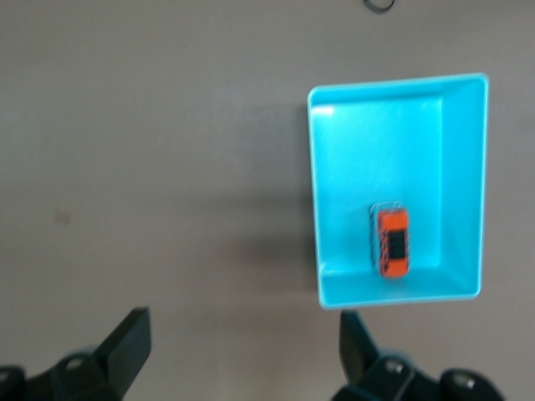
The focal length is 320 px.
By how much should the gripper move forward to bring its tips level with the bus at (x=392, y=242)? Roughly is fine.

Around 14 in to go.

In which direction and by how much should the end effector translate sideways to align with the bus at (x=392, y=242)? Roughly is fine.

Just about 8 in right.

